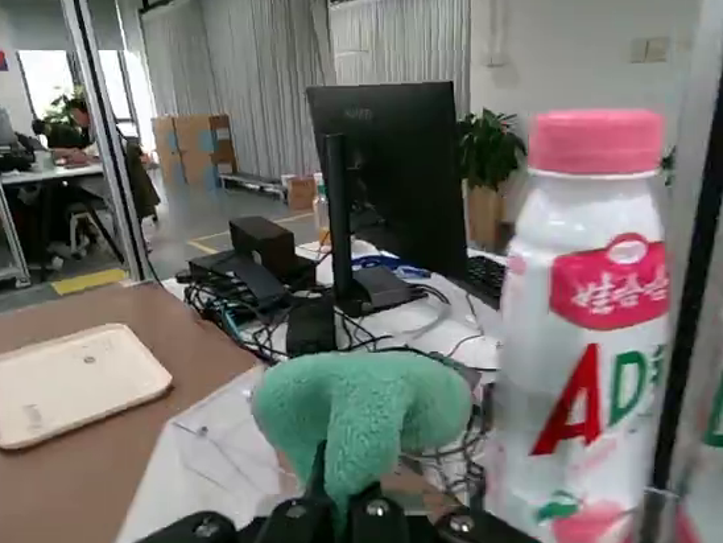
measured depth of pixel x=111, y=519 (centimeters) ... 52.4
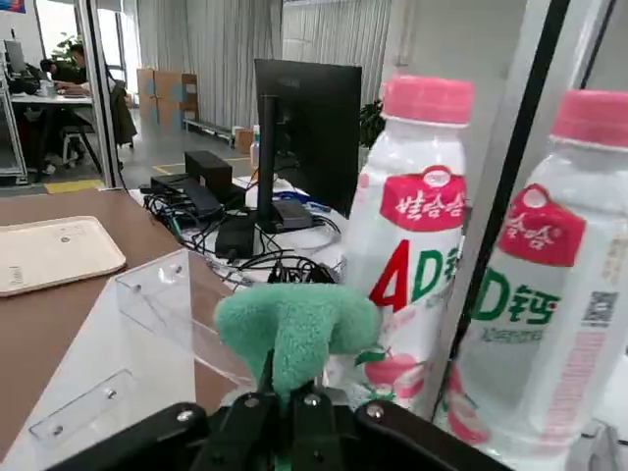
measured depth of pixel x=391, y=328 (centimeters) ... 19.1
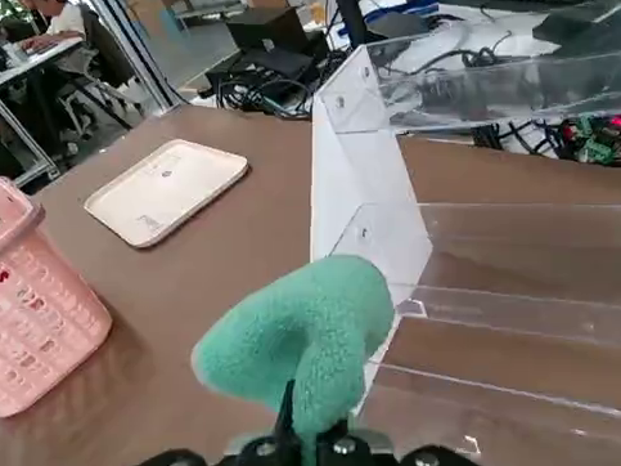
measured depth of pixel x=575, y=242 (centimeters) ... 43.0
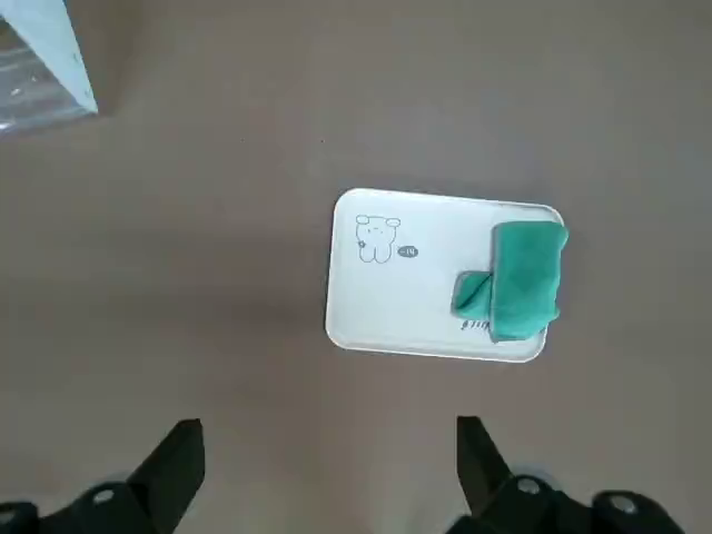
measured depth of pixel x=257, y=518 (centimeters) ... 66.1
